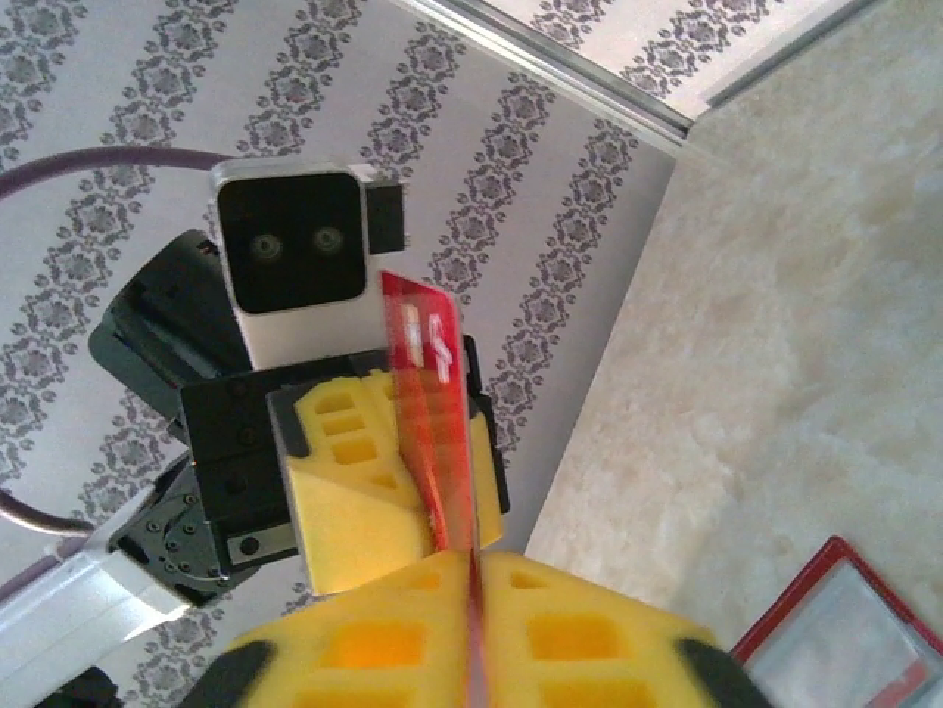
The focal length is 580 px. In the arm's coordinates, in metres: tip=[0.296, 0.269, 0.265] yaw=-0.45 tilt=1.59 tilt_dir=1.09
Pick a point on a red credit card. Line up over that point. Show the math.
Red credit card: at (438, 421)
Going straight down, the gripper lands: right of the image
Offset right in the image ≈ 0.015 m, after correcting for the viewing angle (in raw pixels, the point is left of the landing spot)
Offset up in the image ≈ 0.018 m
Image right, in the arm's axes = (cos(yaw), sin(yaw)) = (cos(-0.45), sin(-0.45)) = (0.900, -0.435)
Image up, in the arm's axes = (-sin(yaw), cos(yaw)) = (0.435, 0.900)
Move = offset right * image right + offset up * image up = 0.015 * (0.900, -0.435) + 0.018 * (0.435, 0.900) = (0.021, 0.010) m
Goal = tip + move = (0.296, 0.269) + (0.021, 0.010) = (0.317, 0.279) m
Length of the move = sqrt(0.021^2 + 0.010^2) = 0.023 m
Lined up before moving (within 0.02 m)? 0.023 >= 0.02, so no
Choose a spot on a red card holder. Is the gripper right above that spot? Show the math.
Red card holder: at (853, 642)
Going straight down, the gripper lands: right of the image
Offset right in the image ≈ -0.074 m
Offset up in the image ≈ 0.137 m
Image right, in the arm's axes = (cos(yaw), sin(yaw)) = (cos(-0.45), sin(-0.45)) = (0.900, -0.435)
Image up, in the arm's axes = (-sin(yaw), cos(yaw)) = (0.435, 0.900)
Move = offset right * image right + offset up * image up = -0.074 * (0.900, -0.435) + 0.137 * (0.435, 0.900) = (-0.007, 0.155) m
Goal = tip + move = (0.296, 0.269) + (-0.007, 0.155) = (0.289, 0.424) m
Length of the move = sqrt((-0.007)^2 + 0.155^2) = 0.155 m
Lined up (within 0.02 m)? 0.155 >= 0.02, so no
